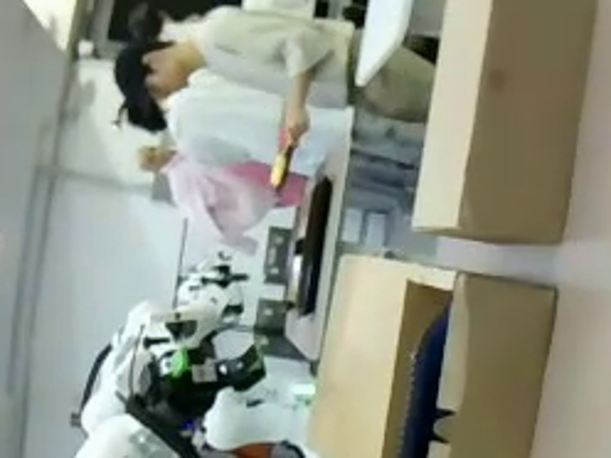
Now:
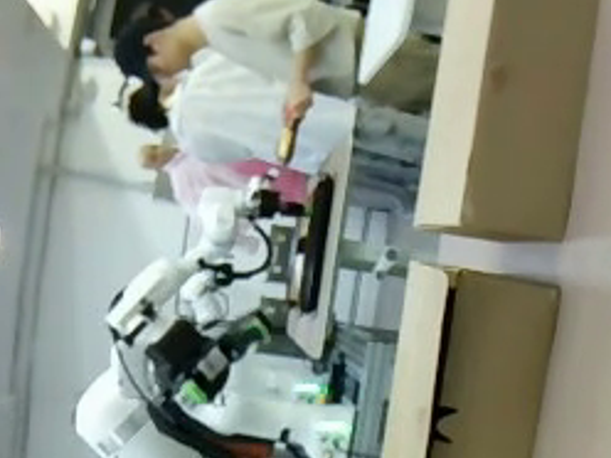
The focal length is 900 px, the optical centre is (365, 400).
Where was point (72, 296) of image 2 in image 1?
[70, 298]
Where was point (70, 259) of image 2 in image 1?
[68, 261]
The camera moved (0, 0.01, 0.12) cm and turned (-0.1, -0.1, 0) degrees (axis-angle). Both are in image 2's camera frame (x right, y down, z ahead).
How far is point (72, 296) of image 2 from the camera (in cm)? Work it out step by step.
In image 1: (70, 298)
Lens distortion: too large to triangulate
Depth ≈ 573.8 cm
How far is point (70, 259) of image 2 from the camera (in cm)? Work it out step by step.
In image 1: (68, 261)
Lens distortion: too large to triangulate
Depth ≈ 572.0 cm
